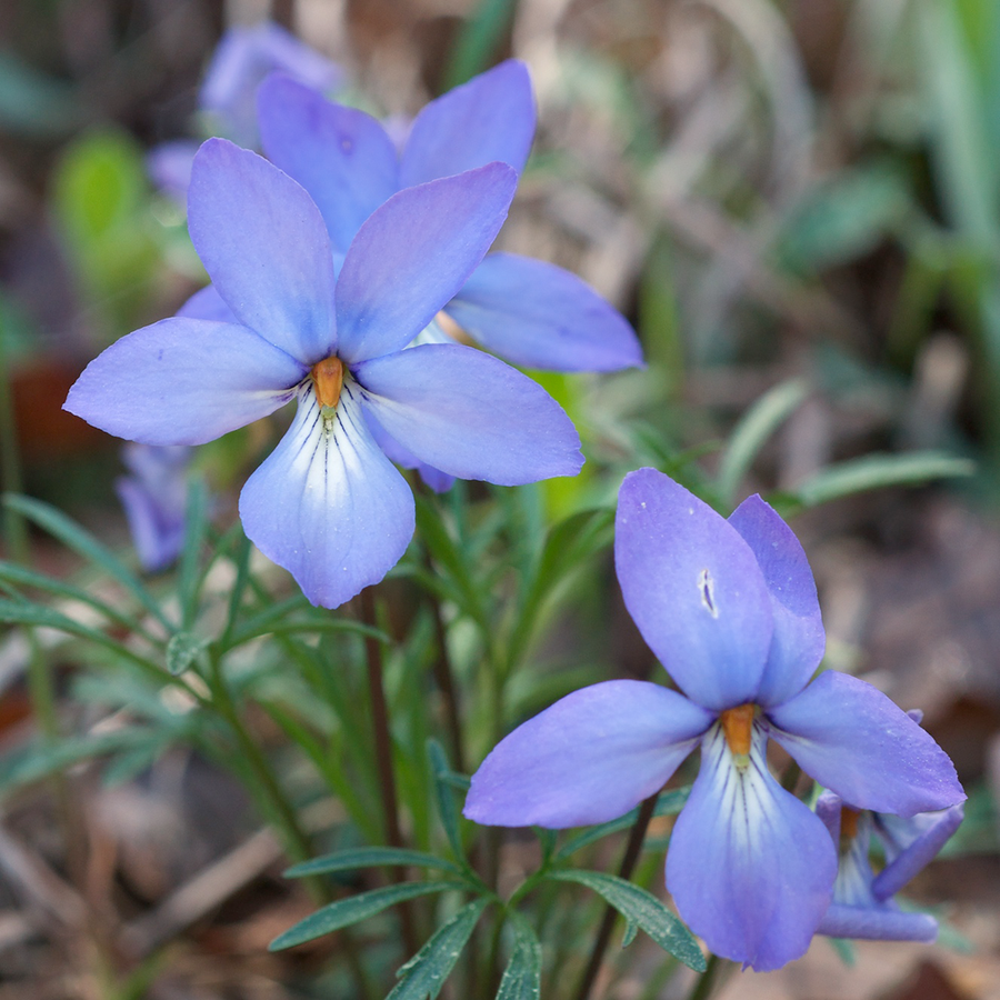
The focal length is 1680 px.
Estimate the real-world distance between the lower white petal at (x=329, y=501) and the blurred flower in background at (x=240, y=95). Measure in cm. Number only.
7.7
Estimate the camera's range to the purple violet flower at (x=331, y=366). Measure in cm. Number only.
10.4
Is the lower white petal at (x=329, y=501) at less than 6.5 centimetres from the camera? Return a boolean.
false
